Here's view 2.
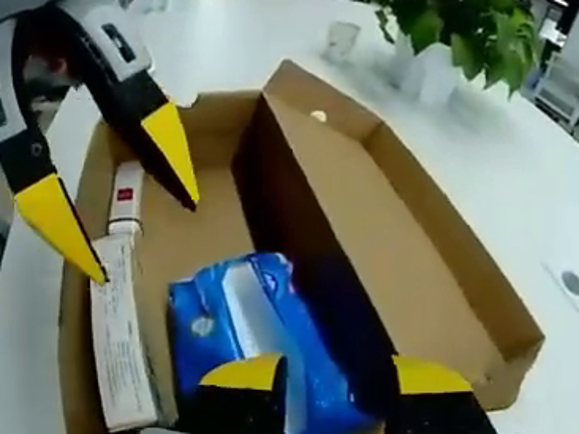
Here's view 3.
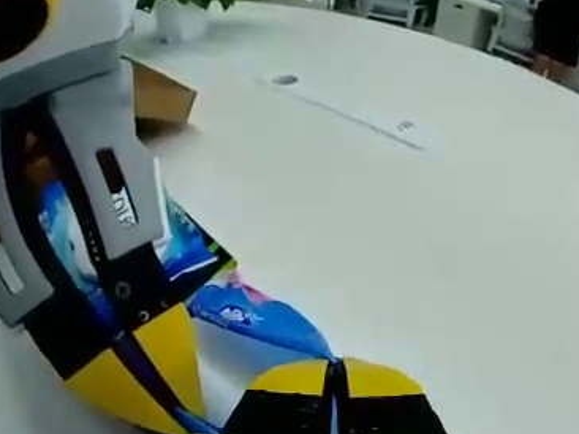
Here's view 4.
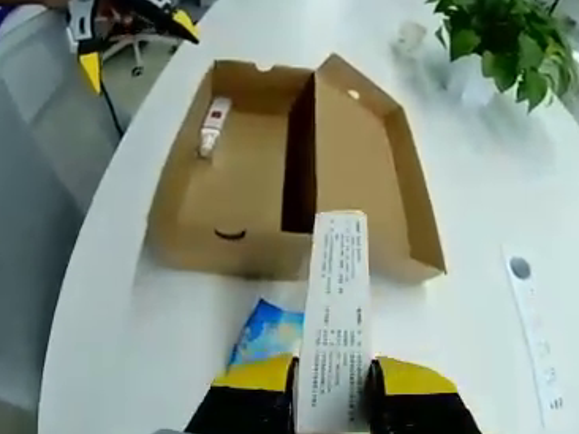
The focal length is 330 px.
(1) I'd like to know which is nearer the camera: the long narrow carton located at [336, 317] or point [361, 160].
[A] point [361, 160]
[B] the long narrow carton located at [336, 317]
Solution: [B]
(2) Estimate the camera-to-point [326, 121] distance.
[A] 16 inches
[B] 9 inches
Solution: [A]
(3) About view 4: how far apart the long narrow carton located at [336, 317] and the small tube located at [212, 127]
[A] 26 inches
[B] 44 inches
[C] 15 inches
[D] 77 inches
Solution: [C]
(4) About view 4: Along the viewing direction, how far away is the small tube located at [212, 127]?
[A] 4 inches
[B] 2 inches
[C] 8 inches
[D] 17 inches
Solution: [D]
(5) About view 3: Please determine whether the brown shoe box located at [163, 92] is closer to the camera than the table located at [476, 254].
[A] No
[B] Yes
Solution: [A]
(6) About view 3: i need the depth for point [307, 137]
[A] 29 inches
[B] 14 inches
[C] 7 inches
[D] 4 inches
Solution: [B]
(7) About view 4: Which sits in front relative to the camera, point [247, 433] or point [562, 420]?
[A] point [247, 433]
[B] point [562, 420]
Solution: [A]
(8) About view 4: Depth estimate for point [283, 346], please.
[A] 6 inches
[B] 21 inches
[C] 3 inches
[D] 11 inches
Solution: [D]
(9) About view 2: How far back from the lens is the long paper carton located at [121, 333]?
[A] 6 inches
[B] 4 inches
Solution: [A]
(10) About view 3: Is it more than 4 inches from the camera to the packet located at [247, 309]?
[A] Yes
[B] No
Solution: [A]
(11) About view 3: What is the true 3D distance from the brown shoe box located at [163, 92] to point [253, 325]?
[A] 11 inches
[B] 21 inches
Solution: [A]
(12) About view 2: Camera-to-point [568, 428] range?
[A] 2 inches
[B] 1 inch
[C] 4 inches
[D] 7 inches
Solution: [D]
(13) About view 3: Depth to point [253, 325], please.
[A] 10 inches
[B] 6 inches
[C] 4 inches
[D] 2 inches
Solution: [B]
